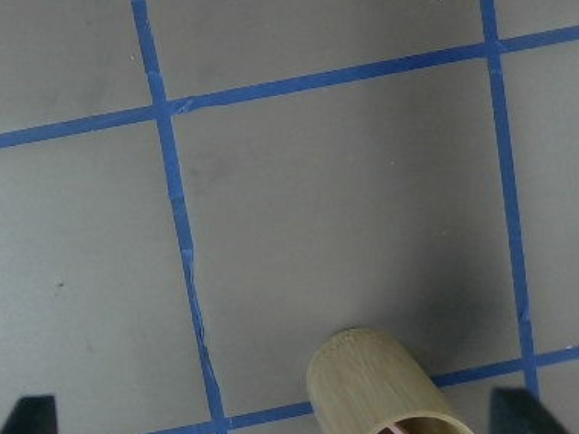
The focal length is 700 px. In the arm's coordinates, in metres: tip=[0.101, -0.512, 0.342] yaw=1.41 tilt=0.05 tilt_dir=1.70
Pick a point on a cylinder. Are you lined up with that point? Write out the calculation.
Cylinder: pixel (367, 384)
Spot straight below the gripper: (213, 195)
Gap right in the picture ~ 0.093 m
Gap up in the picture ~ -0.113 m
Picture right, in the arm's axes = (cos(yaw), sin(yaw)) = (cos(1.41), sin(1.41)) = (0.160, 0.987)
Picture up, in the arm's axes = (-sin(yaw), cos(yaw)) = (-0.987, 0.160)
Move = gap right * picture right + gap up * picture up = 0.093 * (0.160, 0.987) + (-0.113) * (-0.987, 0.160) = (0.126, 0.074) m
Target = tip + move = (0.101, -0.512) + (0.126, 0.074) = (0.227, -0.438) m
Length of the move = sqrt(0.126**2 + 0.074**2) = 0.146 m
Lined up (within 0.02 m)? 0.146 >= 0.02, so no
